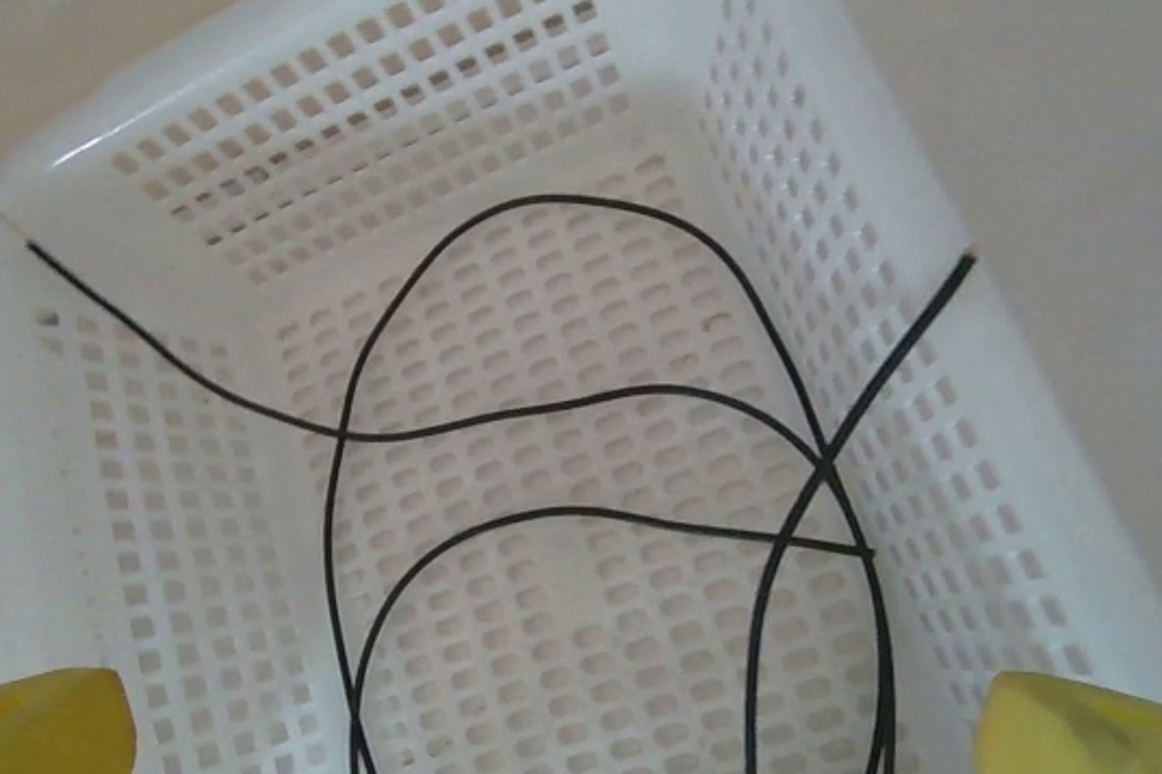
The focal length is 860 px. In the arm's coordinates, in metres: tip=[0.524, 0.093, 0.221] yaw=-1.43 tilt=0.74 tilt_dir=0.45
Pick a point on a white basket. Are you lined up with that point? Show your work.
White basket: pixel (640, 46)
Where the gripper would land if lowered vertically: (711, 643)
Error right in the picture ≈ -0.013 m
Error up in the picture ≈ 0.195 m
Picture right, in the arm's axes = (cos(yaw), sin(yaw)) = (cos(-1.43), sin(-1.43)) = (0.140, -0.990)
Picture up, in the arm's axes = (-sin(yaw), cos(yaw)) = (0.990, 0.140)
Move = error right × picture right + error up × picture up = -0.013 × (0.140, -0.990) + 0.195 × (0.990, 0.140) = (0.191, 0.040) m
Target = tip + move = (0.524, 0.093) + (0.191, 0.040) = (0.715, 0.133) m
Length of the move = √(0.191² + 0.040²) = 0.195 m
Lined up (within 0.02 m)? 0.195 ≥ 0.02, so no
